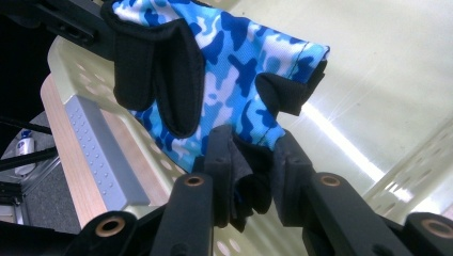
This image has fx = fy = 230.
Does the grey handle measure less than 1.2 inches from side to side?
Yes.
